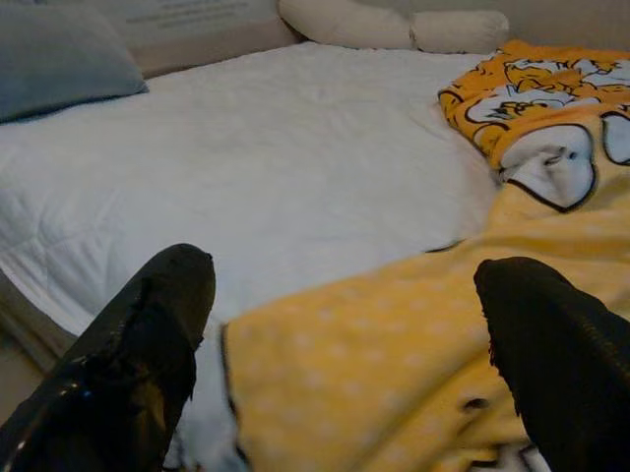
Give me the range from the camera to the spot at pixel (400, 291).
29.1 cm
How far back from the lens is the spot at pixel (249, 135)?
66.9 cm
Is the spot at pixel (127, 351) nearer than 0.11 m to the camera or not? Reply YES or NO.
YES
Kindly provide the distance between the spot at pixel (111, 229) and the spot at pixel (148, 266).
42.7 cm
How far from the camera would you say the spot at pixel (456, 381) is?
23.2 cm
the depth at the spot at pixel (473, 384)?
22.7 cm
